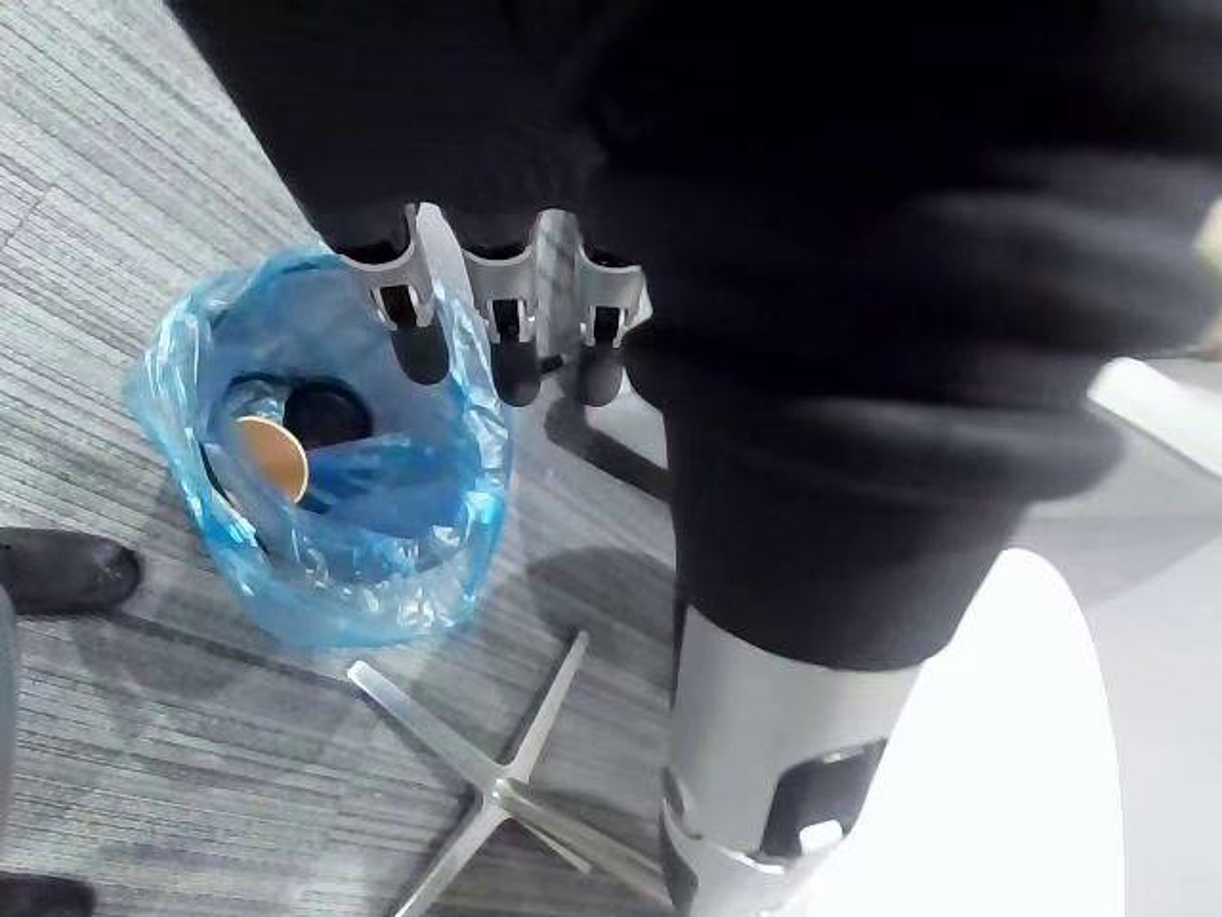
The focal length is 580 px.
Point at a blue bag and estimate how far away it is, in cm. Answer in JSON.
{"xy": [379, 558], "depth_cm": 38.2}
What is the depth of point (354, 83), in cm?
6.5
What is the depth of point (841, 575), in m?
0.065
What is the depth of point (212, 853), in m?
0.538
